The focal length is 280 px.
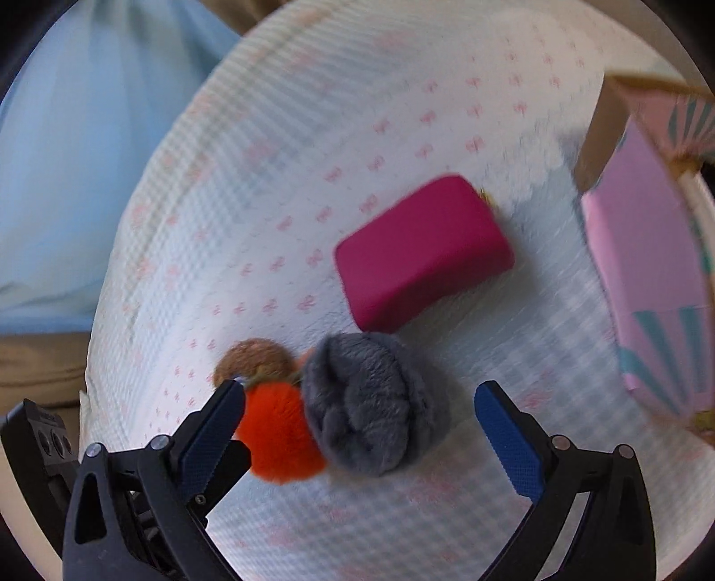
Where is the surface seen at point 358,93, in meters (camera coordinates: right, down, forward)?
(0.001, -0.205, 0.208)

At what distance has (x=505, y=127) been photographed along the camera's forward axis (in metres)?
0.154

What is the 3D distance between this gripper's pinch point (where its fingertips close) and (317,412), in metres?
0.032

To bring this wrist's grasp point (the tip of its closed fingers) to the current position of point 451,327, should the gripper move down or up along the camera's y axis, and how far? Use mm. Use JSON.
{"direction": "up", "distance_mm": 22}

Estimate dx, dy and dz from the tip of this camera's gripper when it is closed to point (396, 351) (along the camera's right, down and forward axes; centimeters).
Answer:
(1.9, -1.3, 0.9)

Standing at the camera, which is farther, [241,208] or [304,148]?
[241,208]

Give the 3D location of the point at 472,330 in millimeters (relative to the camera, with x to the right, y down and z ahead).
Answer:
(74, 16, 165)

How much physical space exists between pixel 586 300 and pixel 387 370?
138 millimetres

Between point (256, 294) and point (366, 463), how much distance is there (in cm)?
18.1

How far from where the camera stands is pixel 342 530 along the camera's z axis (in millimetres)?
191

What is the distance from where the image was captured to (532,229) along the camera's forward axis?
14.9cm

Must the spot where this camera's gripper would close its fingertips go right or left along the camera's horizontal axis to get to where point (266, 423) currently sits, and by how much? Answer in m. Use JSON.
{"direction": "left", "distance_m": 0.058}

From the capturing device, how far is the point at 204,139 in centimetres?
29.6

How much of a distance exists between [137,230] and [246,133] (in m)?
0.273

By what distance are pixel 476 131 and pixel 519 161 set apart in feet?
0.134

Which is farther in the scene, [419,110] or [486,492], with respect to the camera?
[419,110]

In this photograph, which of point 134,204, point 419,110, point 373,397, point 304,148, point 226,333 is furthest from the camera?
point 134,204

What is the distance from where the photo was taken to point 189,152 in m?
0.305

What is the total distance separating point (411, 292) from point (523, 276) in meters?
0.079

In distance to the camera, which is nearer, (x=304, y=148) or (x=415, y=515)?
(x=415, y=515)

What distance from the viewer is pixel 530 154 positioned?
0.147 meters

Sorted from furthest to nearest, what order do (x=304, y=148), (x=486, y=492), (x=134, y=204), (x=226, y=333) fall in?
1. (x=134, y=204)
2. (x=226, y=333)
3. (x=304, y=148)
4. (x=486, y=492)

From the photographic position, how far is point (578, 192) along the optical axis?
0.132m

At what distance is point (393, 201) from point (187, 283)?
0.872ft

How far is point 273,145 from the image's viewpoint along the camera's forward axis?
24.8 centimetres

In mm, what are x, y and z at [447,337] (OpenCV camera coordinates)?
(59, 21, 171)

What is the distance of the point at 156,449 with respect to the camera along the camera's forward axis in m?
0.061
